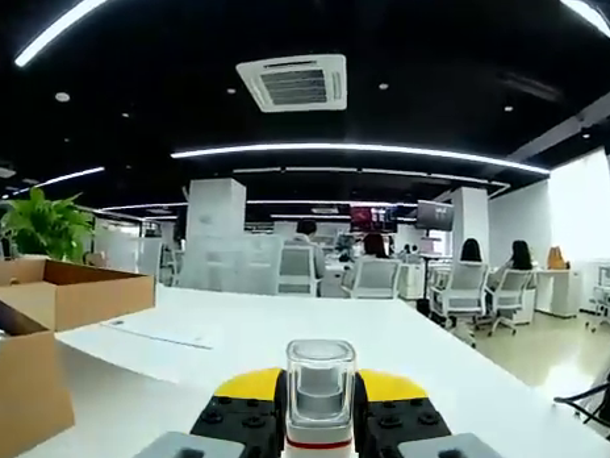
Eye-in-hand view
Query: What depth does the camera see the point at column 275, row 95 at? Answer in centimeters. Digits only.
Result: 259.2
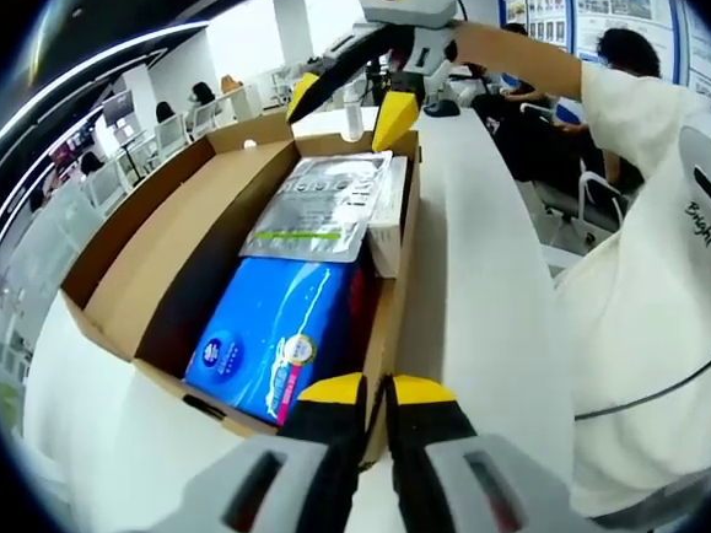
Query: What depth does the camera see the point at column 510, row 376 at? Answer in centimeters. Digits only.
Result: 16.0
